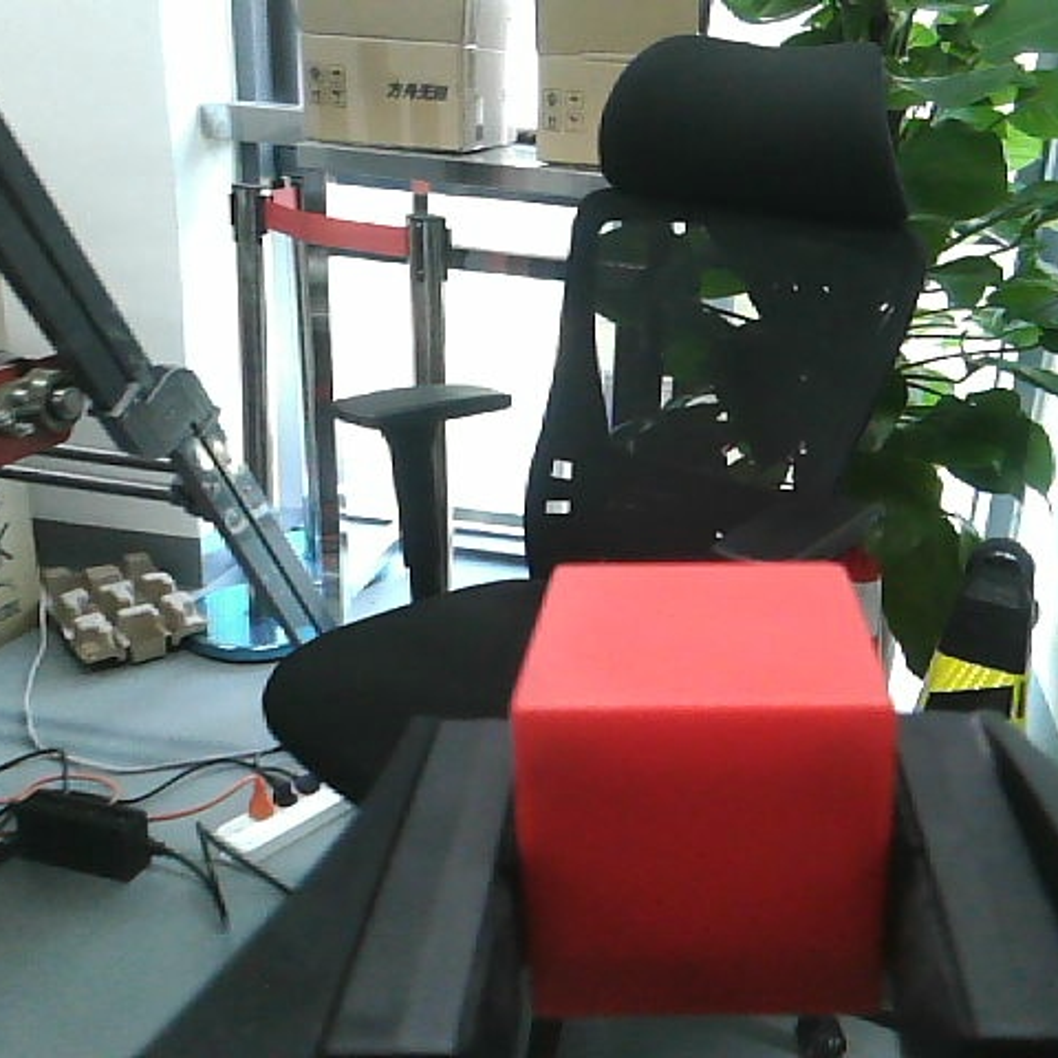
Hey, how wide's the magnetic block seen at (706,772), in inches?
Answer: For the magnetic block seen at (706,772), the width is 1.2 inches.
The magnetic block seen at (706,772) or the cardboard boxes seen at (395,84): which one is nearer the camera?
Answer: Of the magnetic block seen at (706,772) and the cardboard boxes seen at (395,84), the camera is closer to the magnetic block.
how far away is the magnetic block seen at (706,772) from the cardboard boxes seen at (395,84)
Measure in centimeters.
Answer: A straight line from the cardboard boxes seen at (395,84) to the magnetic block seen at (706,772) would be 178.5 centimeters long.
